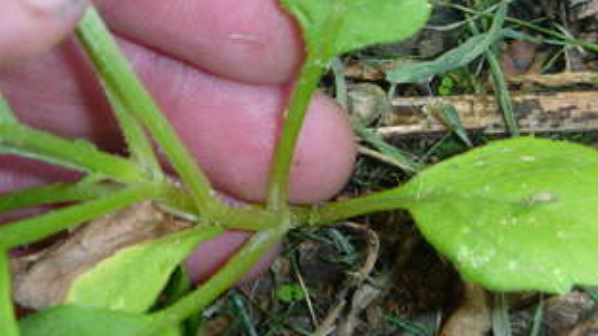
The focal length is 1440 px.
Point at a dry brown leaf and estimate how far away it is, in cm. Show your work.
Position in the image: (85, 252)
Opposite edges: (14, 290), (163, 212)
Span in pixels = √((163 − 14)² + (290 − 212)²) = 168 px
Actual span ≈ 2.4 cm
Distance = focal length × actual span / span in pixels = 1440 × 2.4 / 168 = 20.6 cm
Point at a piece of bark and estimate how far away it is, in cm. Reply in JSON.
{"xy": [562, 110], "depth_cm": 22.3}
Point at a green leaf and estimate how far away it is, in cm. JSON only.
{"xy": [533, 216], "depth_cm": 18.7}
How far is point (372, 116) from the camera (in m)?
0.22
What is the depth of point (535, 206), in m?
0.19
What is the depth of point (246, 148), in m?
0.22
